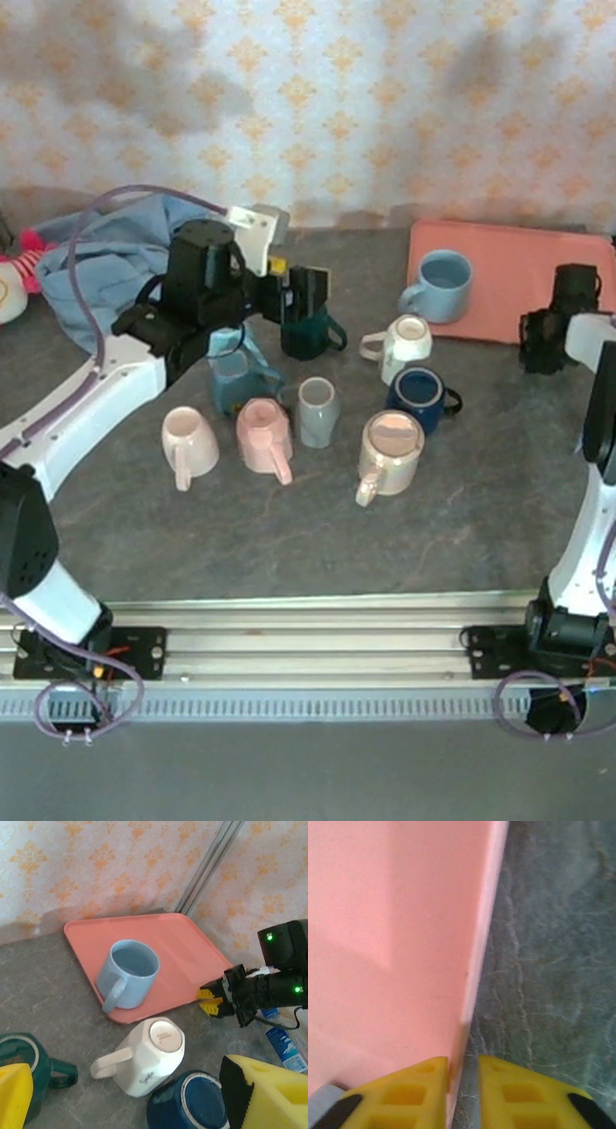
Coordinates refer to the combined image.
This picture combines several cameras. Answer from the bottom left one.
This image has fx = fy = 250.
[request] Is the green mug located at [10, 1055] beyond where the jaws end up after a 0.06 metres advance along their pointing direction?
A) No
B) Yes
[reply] B)
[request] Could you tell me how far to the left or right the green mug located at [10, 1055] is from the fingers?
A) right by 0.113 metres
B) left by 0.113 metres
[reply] B)
